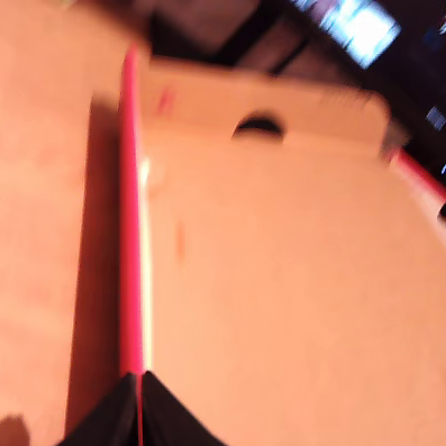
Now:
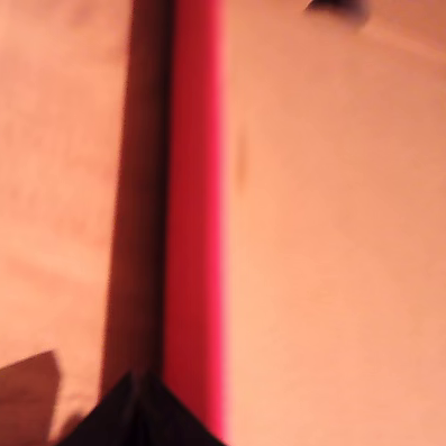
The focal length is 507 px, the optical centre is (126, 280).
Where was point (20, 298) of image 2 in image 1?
out of view
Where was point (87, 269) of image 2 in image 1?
[52, 327]
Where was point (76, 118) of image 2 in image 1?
[42, 223]
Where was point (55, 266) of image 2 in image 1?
[23, 324]
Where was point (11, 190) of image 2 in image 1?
out of view
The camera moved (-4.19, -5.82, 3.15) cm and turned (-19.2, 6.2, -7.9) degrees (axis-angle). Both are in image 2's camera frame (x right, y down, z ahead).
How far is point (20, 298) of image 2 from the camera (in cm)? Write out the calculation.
In image 1: out of view, so can't triangulate
Estimated depth: about 17.0 cm
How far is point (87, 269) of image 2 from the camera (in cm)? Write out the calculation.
In image 1: (52, 327)
Lens distortion: small
With the camera's turn undone = (52, 327) rotated by (19.2, -6.2, 7.9) degrees = (-3, 139)
Parallax in y = 139 - 269 = -130 px
Pixels from centre = 139 - 280 = -141 px
Depth = (focal length * move down - pixels from centre * move ahead) / parallax = (507 * (-5.82) - (-141) * 3.15) / (-130) = (-2950.74 - (-444.15)) / (-130) = -2506.59 / (-130) = 19.3 cm
